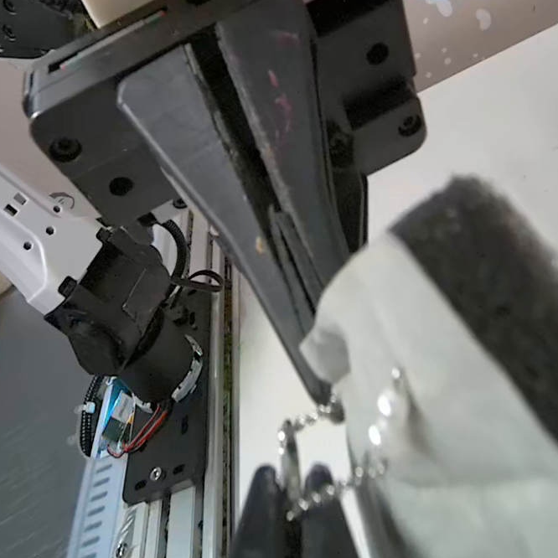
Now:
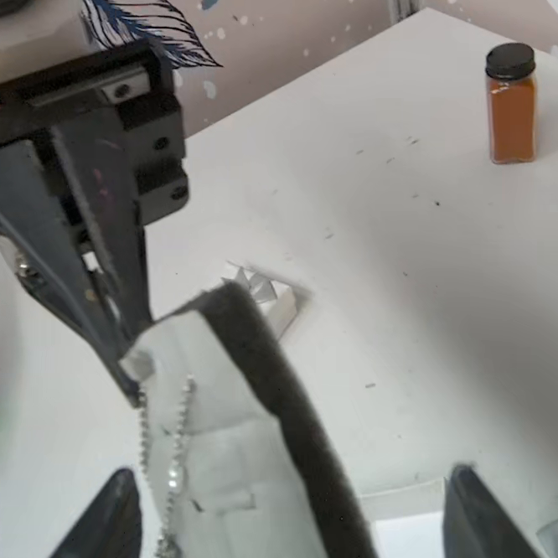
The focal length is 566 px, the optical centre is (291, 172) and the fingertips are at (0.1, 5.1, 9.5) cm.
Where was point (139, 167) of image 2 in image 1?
[352, 94]
